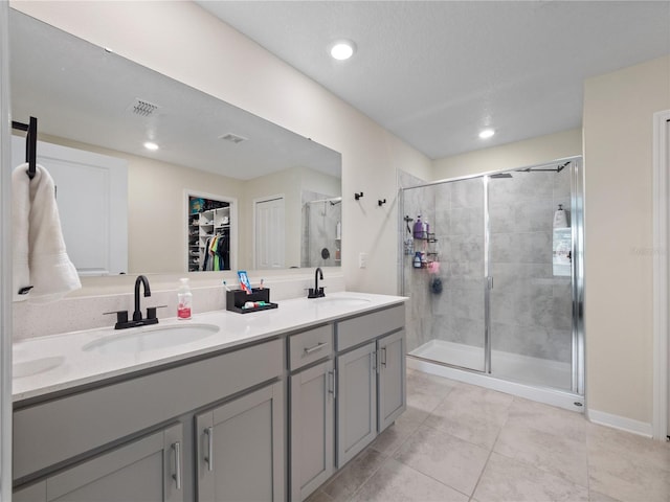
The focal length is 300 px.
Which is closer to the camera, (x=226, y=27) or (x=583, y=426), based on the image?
(x=226, y=27)

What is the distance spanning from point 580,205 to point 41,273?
323 cm

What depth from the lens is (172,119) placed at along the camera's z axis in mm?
1451

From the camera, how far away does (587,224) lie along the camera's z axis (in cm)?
218

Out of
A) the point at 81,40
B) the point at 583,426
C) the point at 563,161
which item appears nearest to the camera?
the point at 81,40

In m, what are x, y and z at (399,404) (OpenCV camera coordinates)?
(0.42, 1.00, 1.96)

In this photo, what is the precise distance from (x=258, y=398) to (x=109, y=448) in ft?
1.48

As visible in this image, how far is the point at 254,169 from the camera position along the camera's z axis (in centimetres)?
181

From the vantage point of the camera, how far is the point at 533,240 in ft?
10.4

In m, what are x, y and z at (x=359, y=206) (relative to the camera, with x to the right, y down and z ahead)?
(0.22, -0.39, 2.64)

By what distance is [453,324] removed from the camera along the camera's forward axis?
143 inches

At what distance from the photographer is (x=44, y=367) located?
0.84m

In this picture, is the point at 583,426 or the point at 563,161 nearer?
the point at 583,426

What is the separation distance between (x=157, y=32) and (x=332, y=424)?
6.66 feet

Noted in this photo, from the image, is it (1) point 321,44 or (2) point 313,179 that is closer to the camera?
(1) point 321,44

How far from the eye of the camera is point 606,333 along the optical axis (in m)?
2.11

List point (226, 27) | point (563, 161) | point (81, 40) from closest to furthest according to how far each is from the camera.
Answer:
point (81, 40)
point (226, 27)
point (563, 161)

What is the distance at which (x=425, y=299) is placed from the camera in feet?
12.1

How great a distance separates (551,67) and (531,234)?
1.68 meters

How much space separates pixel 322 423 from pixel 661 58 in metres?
3.05

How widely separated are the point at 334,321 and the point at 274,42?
168 cm

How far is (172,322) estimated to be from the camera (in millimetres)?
1301

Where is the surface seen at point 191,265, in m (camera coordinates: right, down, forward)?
(-0.74, 0.07, 1.53)
